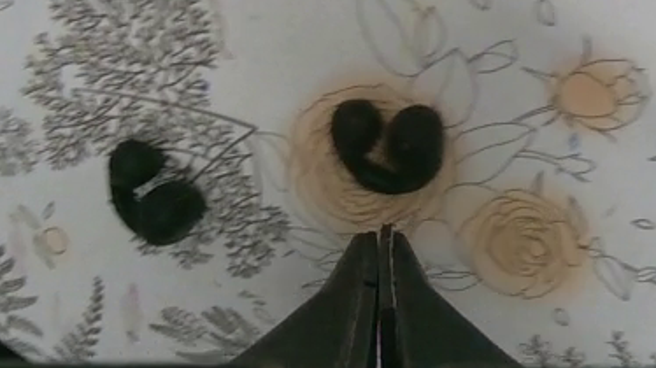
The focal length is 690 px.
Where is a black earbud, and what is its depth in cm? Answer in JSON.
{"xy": [414, 134], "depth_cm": 15.2}
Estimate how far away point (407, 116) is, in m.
0.15
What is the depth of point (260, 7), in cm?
16.3
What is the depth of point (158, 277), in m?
0.18
